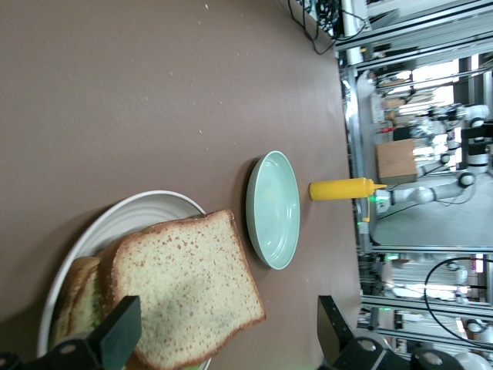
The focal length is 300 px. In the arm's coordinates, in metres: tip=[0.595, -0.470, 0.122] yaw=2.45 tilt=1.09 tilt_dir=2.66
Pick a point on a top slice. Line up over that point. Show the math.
Top slice: at (185, 289)
Where the gripper would land: (131, 287)
Error right in the image ~ 0.041 m
Error up in the image ~ -0.009 m
Image right, in the arm's axes = (cos(yaw), sin(yaw)) = (cos(2.45), sin(2.45)) = (-0.770, 0.638)
Image up, in the arm's axes = (-sin(yaw), cos(yaw)) = (-0.638, -0.770)
Move = error right * image right + error up * image up = 0.041 * (-0.770, 0.638) + (-0.009) * (-0.638, -0.770) = (-0.026, 0.033) m
Goal = tip + move = (0.595, -0.470) + (-0.026, 0.033) = (0.569, -0.437) m
Length of the move = sqrt((-0.026)**2 + 0.033**2) = 0.042 m
Lined up before moving (within 0.02 m)? 0.042 >= 0.02, so no
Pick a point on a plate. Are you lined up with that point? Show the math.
Plate: at (142, 206)
Where the gripper would land: (131, 287)
Error right in the image ~ 0.047 m
Error up in the image ~ 0.057 m
Image right, in the arm's axes = (cos(yaw), sin(yaw)) = (cos(2.45), sin(2.45)) = (-0.770, 0.638)
Image up, in the arm's axes = (-sin(yaw), cos(yaw)) = (-0.638, -0.770)
Move = error right * image right + error up * image up = 0.047 * (-0.770, 0.638) + 0.057 * (-0.638, -0.770) = (-0.073, -0.014) m
Goal = tip + move = (0.595, -0.470) + (-0.073, -0.014) = (0.522, -0.484) m
Length of the move = sqrt((-0.073)**2 + (-0.014)**2) = 0.074 m
Lined up (within 0.02 m)? 0.074 >= 0.02, so no
